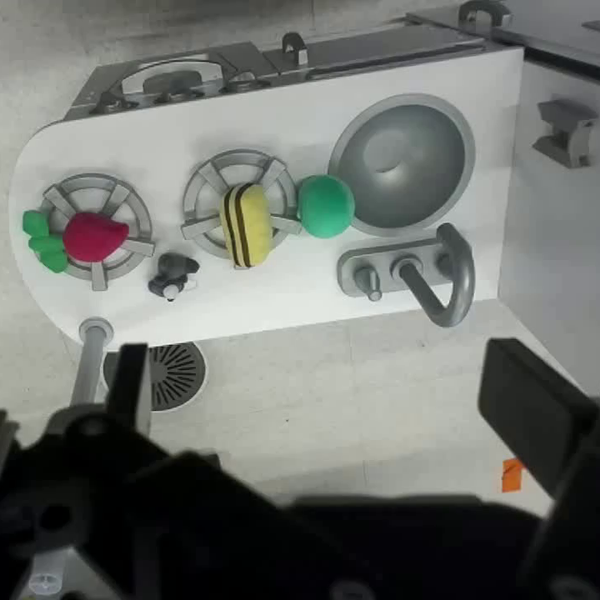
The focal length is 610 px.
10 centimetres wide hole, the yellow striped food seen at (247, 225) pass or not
Yes.
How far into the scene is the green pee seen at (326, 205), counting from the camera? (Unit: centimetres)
65.7 centimetres.
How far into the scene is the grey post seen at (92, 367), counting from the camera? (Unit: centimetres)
73.5 centimetres.
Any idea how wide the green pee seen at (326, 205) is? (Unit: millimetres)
61 millimetres.
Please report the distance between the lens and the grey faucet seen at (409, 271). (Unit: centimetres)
71.5 centimetres.
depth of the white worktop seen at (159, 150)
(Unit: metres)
0.671 metres.
